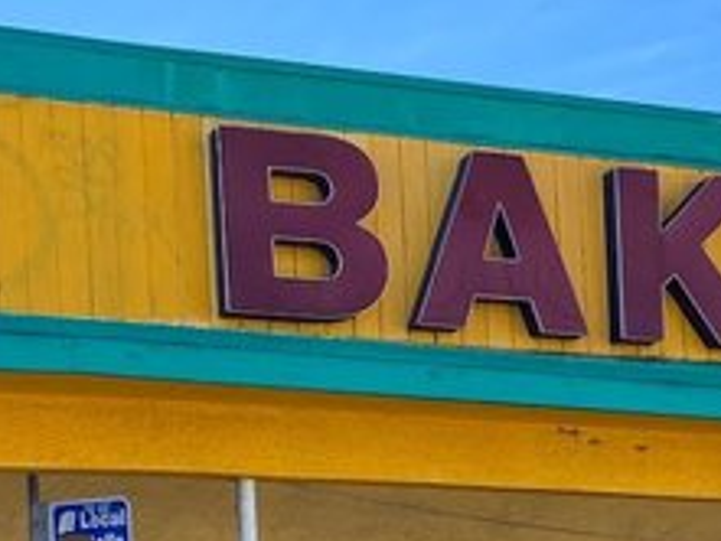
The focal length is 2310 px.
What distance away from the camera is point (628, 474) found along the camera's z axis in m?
9.58

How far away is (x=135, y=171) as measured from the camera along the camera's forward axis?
973cm

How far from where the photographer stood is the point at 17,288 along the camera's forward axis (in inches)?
367

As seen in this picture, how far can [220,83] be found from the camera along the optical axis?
10055mm

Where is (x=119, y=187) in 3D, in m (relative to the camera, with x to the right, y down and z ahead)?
(-0.99, -0.34, 9.68)

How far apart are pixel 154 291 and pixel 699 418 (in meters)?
2.31

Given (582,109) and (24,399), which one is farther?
(582,109)

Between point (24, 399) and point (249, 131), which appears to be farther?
point (249, 131)

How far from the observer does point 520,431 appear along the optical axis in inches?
366

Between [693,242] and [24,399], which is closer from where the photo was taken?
[24,399]

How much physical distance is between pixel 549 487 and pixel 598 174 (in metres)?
2.10

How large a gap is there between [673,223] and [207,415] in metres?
3.29

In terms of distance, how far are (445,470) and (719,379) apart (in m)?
1.20

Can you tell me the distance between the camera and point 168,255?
975 centimetres

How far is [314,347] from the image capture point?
8.20 meters

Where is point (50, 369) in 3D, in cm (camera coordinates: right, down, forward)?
(-101, 33, 761)

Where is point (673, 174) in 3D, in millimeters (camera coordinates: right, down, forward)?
(1511, -466, 11139)

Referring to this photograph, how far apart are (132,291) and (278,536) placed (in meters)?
1.51

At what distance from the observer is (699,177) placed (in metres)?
11.2

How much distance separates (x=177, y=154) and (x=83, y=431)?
1903 mm

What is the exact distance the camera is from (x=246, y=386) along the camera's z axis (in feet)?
26.3
